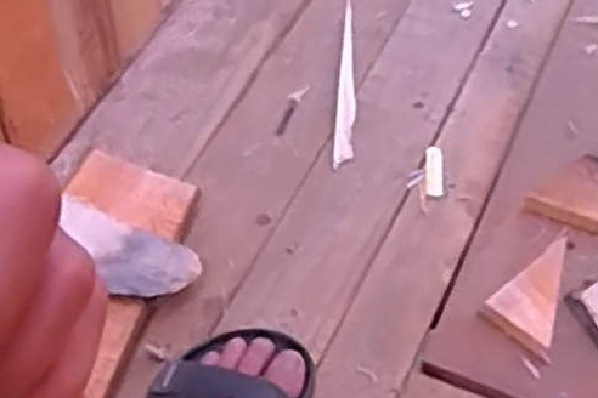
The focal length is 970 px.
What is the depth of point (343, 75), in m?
0.915
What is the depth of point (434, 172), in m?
0.849
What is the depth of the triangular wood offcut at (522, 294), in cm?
75.2
